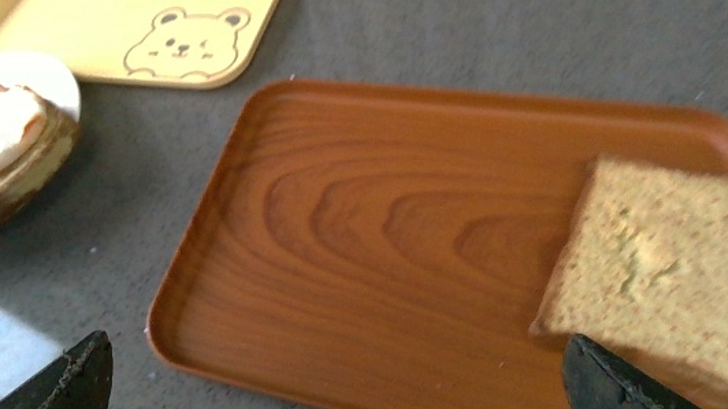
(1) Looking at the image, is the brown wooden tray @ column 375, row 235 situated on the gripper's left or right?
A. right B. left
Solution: A
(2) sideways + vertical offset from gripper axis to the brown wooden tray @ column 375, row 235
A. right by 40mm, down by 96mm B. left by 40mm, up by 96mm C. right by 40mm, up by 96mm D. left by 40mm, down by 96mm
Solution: A
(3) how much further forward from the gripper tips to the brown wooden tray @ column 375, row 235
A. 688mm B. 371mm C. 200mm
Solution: C
